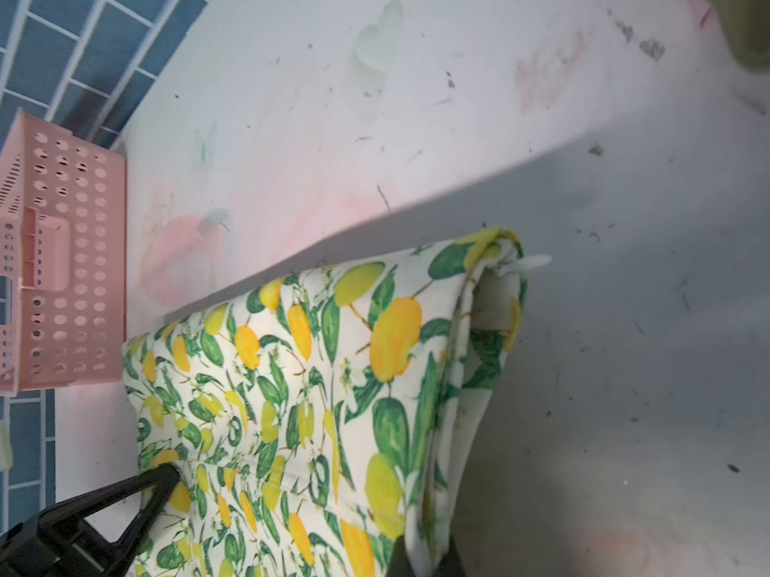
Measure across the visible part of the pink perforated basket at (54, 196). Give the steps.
Real span ≈ 24.1 cm
Edges: (48, 388), (55, 125)
Span in pixels = √((55 − 48)² + (388 − 125)²) = 263 px
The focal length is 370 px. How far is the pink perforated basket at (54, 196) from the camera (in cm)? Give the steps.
Depth = focal length × real span ÷ span in pixels = 370 × 24.1 ÷ 263 = 33.9 cm
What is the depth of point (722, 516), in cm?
11.1
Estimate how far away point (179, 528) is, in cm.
28.1
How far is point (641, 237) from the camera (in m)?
0.125
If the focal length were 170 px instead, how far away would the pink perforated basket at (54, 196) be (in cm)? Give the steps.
Depth = focal length × real span ÷ span in pixels = 170 × 24.1 ÷ 263 = 15.6 cm
